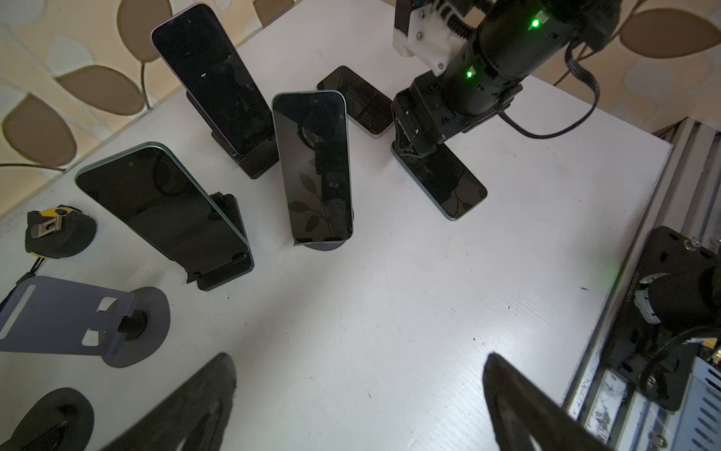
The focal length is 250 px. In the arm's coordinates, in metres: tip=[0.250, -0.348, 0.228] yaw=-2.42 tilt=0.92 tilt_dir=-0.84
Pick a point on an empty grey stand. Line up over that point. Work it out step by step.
Empty grey stand: pixel (66, 316)
Spot straight below the gripper: (360, 360)
Error right in the image: about -0.272 m
Error up in the image: about 0.038 m
Image right, in the arm's axes = (cos(yaw), sin(yaw)) = (cos(-2.42), sin(-2.42)) = (-0.751, -0.661)
Image up, in the arm's axes = (-sin(yaw), cos(yaw)) = (0.661, -0.751)
Move = error right * image right + error up * image up = -0.272 * (-0.751, -0.661) + 0.038 * (0.661, -0.751) = (0.229, 0.151) m
Goal = tip + move = (0.250, -0.348) + (0.229, 0.151) = (0.479, -0.197) m
Length of the move = sqrt(0.229^2 + 0.151^2) = 0.274 m
Lined up already (within 0.02 m)? 0.274 >= 0.02, so no
